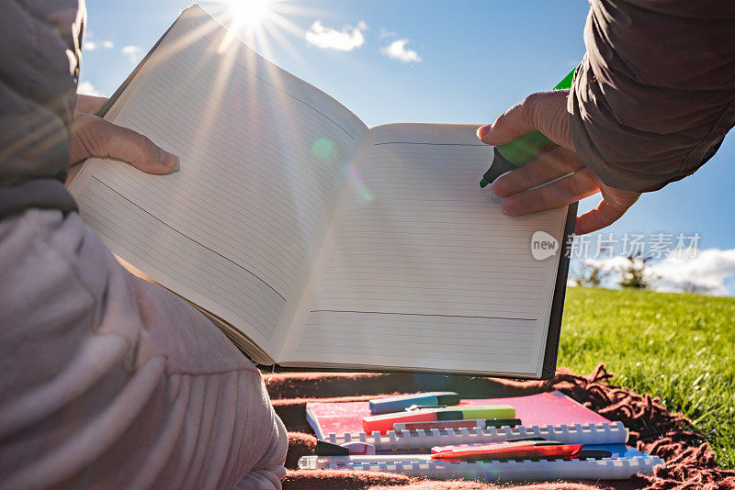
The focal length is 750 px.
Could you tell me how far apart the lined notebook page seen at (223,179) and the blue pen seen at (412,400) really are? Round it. ~21 centimetres
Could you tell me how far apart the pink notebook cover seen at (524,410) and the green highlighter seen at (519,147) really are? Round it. ~21 centimetres
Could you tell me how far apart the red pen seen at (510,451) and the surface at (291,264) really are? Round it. ~17 centimetres
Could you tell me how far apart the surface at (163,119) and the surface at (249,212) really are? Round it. ~8 centimetres
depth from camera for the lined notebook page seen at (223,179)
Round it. ~46 centimetres
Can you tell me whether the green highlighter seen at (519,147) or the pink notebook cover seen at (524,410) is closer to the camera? the green highlighter
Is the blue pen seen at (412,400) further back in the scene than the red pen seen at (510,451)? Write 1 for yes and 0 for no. 1
